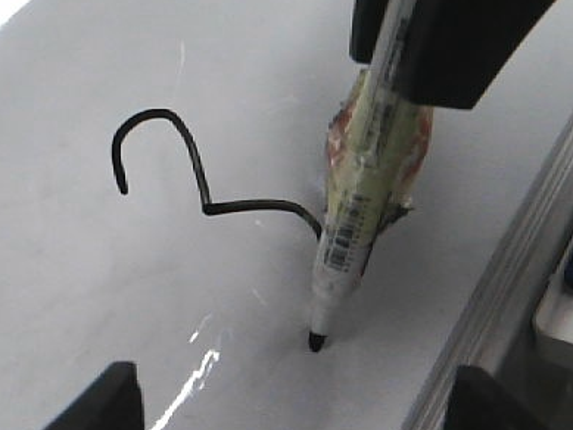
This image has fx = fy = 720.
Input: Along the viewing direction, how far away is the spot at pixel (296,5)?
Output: 0.262 m
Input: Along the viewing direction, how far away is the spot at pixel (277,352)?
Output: 0.215 m
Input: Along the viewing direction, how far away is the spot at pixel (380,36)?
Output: 0.162 m
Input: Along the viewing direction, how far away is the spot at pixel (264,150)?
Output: 0.237 m
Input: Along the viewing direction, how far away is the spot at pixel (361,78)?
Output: 0.185 m
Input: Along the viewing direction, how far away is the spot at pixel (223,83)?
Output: 0.240 m
